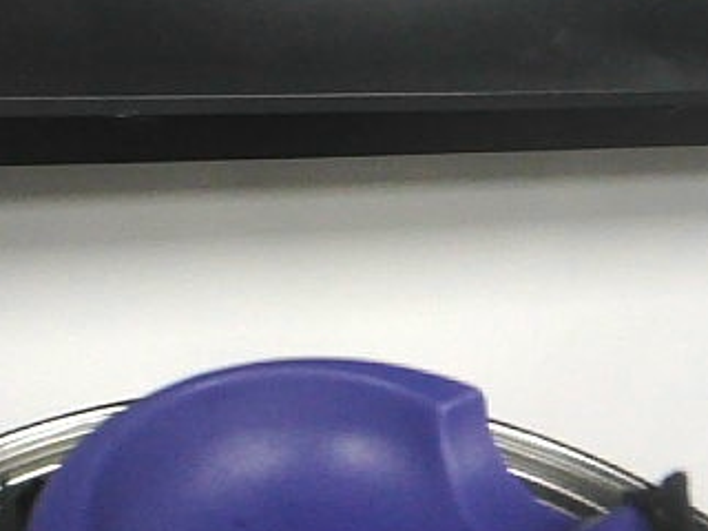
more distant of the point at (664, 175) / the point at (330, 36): point at (664, 175)
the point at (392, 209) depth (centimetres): 46.4
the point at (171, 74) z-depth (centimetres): 36.3
